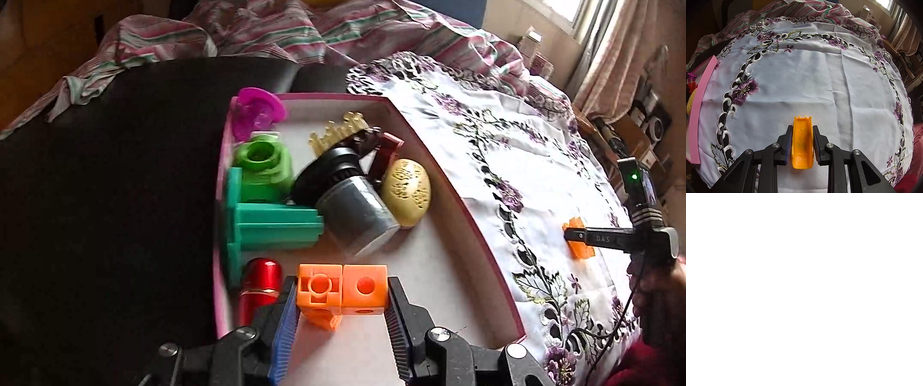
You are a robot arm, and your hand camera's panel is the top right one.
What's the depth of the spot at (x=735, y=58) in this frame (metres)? Close to 0.178 metres.
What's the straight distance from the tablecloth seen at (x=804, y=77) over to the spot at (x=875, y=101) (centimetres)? Estimated: 16.6 centimetres.
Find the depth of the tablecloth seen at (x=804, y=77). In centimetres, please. That's 16.3 centimetres.
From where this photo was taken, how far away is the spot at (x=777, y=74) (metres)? Depth: 0.162 metres.
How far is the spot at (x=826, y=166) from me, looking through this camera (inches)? The camera is 4.1 inches from the spot at (x=826, y=166).
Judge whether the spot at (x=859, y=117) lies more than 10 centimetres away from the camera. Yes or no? Yes
